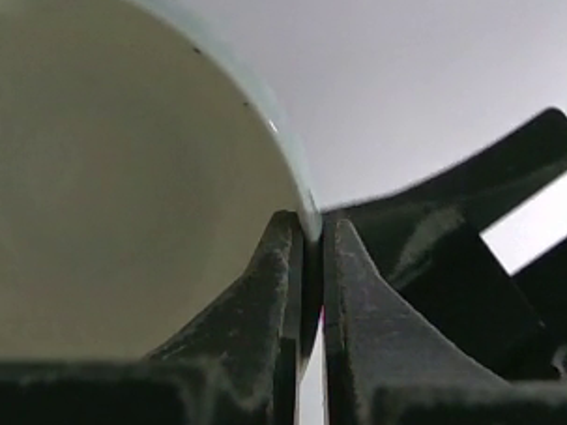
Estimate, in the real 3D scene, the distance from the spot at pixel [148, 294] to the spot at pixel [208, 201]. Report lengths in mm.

31 millimeters.

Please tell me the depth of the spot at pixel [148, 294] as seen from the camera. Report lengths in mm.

190 millimeters.

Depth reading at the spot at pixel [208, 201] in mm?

177 millimeters.

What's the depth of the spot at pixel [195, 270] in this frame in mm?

185 millimeters.

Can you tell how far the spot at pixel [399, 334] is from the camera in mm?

86 millimeters.

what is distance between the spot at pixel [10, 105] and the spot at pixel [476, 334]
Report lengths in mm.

165 millimeters.

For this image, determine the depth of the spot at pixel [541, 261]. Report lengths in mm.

263 millimeters.

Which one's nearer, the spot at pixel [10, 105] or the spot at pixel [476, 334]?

The spot at pixel [10, 105].

